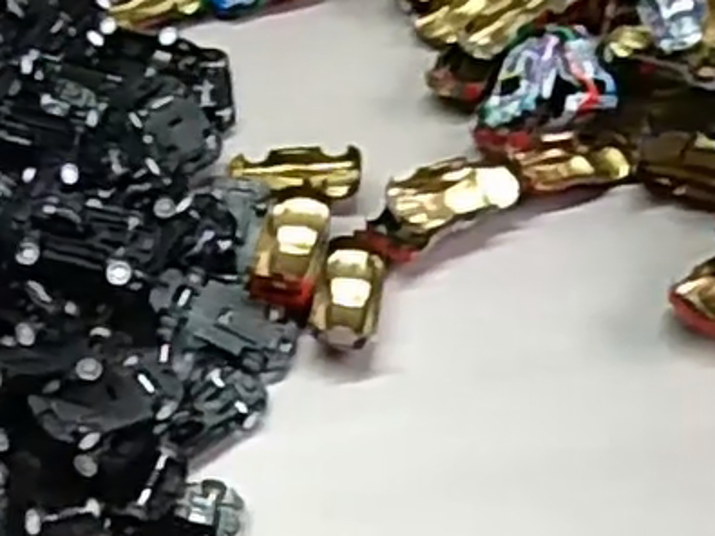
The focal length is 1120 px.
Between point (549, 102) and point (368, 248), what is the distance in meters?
0.118

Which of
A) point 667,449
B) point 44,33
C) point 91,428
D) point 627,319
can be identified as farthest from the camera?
point 44,33

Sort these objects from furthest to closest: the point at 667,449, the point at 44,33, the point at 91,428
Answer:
the point at 44,33
the point at 667,449
the point at 91,428

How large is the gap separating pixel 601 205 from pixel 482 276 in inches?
2.78

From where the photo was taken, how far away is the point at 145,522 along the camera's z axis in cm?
41.2

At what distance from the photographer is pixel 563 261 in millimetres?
529

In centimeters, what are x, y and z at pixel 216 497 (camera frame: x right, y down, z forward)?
(-5.5, 8.8, 43.1)

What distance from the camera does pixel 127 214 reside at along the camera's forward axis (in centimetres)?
47.8

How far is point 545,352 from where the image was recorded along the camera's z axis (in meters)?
0.495

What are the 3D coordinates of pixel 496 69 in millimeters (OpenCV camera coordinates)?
(68, -100, 573)

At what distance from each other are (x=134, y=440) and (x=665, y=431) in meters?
0.207

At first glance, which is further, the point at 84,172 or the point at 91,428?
the point at 84,172

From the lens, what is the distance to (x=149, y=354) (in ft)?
1.485

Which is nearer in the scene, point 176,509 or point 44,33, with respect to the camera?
point 176,509

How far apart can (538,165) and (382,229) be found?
0.083 m

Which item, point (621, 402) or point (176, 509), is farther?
point (621, 402)

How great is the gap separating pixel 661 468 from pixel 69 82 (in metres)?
0.320

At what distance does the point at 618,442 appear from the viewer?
1.513 feet

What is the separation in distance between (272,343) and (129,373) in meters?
0.066

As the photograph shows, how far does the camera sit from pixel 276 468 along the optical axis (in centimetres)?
44.5

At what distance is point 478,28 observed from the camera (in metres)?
0.602

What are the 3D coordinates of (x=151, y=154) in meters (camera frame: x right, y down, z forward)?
(-0.099, -0.054, 0.528)

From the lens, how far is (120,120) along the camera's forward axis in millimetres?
537
